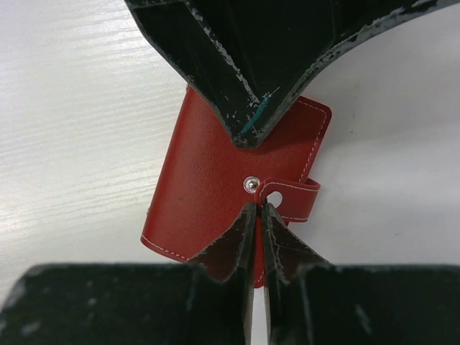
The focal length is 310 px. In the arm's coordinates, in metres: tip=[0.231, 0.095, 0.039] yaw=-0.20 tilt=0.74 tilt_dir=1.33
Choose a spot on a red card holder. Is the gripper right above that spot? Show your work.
Red card holder: at (200, 197)
Where the gripper would land: (256, 193)
Offset right in the picture ≈ -0.029 m
Offset up in the picture ≈ 0.002 m
Picture right, in the arm's axes = (cos(yaw), sin(yaw)) = (cos(-0.20), sin(-0.20)) = (0.980, -0.199)
Picture up, in the arm's axes = (-sin(yaw), cos(yaw)) = (0.199, 0.980)
Move = offset right × picture right + offset up × picture up = -0.029 × (0.980, -0.199) + 0.002 × (0.199, 0.980) = (-0.028, 0.008) m
New position = tip + move = (0.231, 0.095) + (-0.028, 0.008) = (0.203, 0.103) m
Length of the move = √((-0.028)² + 0.008²) = 0.029 m
Lined up (within 0.02 m)? 0.029 ≥ 0.02, so no
